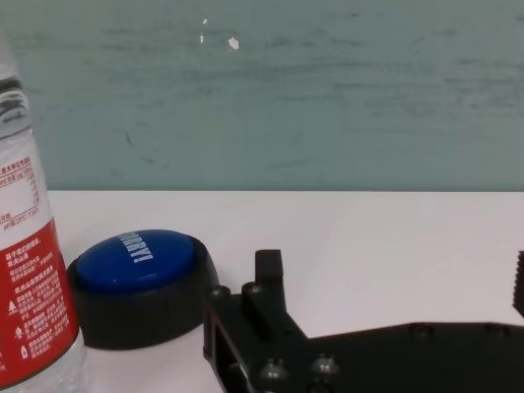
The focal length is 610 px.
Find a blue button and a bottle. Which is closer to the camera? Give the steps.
Blue button: at (137, 262), depth ≈ 32.2 cm
Bottle: at (0, 341), depth ≈ 22.6 cm
Depths: 22.6 < 32.2
Closer: bottle
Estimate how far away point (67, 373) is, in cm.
25.3
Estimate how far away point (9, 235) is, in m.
0.225
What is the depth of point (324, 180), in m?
0.503
